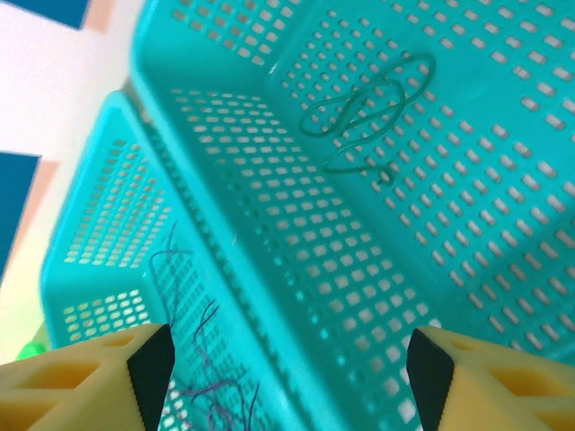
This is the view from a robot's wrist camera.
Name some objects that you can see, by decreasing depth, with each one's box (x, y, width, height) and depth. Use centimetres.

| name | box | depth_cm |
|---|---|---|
| green string | [299, 53, 138, 132] | 24.8 |
| bright green object | [42, 0, 533, 431] | 17.8 |

